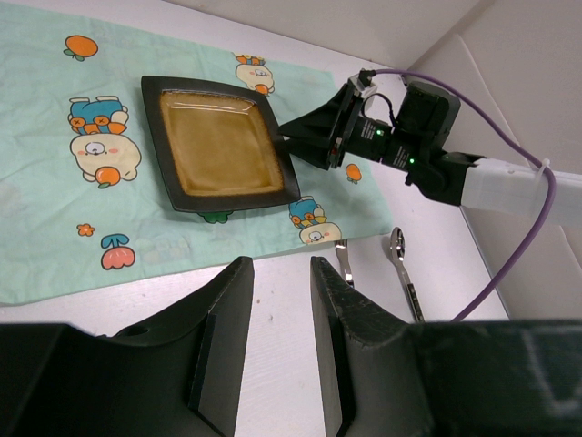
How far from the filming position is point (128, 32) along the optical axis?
49.1cm

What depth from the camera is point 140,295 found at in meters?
0.371

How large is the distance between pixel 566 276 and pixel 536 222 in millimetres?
425

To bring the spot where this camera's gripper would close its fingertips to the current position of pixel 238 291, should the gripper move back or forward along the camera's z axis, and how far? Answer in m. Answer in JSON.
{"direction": "back", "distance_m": 0.030}

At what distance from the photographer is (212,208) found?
0.436 metres

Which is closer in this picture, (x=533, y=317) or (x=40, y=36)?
(x=40, y=36)

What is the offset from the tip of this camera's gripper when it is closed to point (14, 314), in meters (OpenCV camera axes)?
(-0.239, 0.063, 0.159)

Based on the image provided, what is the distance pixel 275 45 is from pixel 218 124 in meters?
0.260

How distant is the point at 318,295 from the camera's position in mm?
113

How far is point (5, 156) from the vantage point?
35.1 cm

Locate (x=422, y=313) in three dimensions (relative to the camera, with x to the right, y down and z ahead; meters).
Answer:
(0.218, 0.152, 0.600)

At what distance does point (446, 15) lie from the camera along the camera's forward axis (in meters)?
0.784

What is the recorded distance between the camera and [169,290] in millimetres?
390

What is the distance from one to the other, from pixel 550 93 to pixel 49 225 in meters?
0.876

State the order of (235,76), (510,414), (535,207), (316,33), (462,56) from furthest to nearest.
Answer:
(462,56), (316,33), (235,76), (535,207), (510,414)

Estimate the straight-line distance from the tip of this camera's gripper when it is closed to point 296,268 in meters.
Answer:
0.348

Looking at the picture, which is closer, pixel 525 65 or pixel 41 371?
pixel 41 371

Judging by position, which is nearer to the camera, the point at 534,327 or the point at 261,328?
the point at 534,327

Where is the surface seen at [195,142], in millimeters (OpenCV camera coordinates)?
(-131, -108, 475)

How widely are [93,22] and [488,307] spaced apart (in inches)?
32.68

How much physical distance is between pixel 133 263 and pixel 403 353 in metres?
0.385

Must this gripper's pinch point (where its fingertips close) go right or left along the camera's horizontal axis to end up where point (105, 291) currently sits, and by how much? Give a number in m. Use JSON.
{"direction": "left", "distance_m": 0.183}

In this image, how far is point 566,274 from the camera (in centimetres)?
70.8

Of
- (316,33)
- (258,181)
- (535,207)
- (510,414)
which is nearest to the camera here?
(510,414)

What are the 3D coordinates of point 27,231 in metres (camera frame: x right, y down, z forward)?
(-0.254, 0.008, 0.336)

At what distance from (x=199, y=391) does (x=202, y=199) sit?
1.246 ft

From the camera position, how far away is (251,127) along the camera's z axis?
21.29 inches
